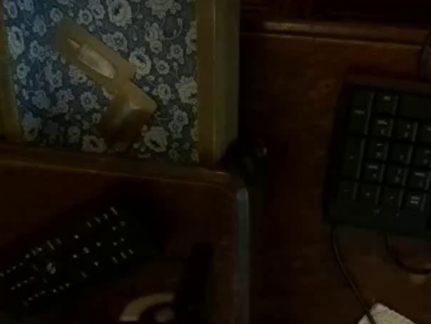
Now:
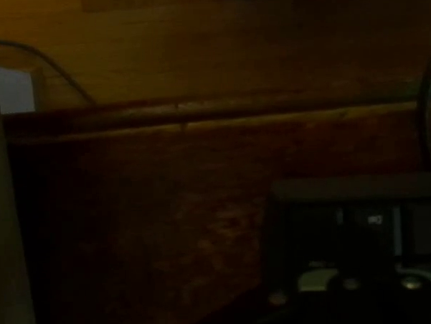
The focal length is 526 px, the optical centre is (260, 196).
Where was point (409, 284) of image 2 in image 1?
on the gripper
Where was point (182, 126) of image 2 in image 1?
[313, 38]
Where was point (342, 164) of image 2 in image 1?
[381, 69]
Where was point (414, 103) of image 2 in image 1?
[420, 47]
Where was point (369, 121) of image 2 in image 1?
[398, 51]
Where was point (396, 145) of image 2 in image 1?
[407, 64]
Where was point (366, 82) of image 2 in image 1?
[402, 31]
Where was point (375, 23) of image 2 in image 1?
out of view
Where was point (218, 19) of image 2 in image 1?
out of view
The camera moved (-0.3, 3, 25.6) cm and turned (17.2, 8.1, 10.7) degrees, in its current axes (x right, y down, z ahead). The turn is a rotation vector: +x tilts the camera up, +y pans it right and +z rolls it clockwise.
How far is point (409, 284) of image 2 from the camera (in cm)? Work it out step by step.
In image 1: it moves with the camera, so can't triangulate
Depth by eye ≈ 12.7 cm
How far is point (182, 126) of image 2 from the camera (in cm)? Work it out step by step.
In image 1: (313, 38)
Lens distortion: small
Corrected for the turn = (313, 38) rotated by (-17.2, -8.1, -10.7) degrees = (223, 200)
Parallax in y = 200 - 126 = 74 px
Pixels from centre = 200 - 196 = 4 px
Depth = (focal length × move down - pixels from centre × move ahead) / parallax = (526 × 3 - 4 × 25.6) / 74 = (1578 - 102.4) / 74 = 1475.6 / 74 = 19.9 cm
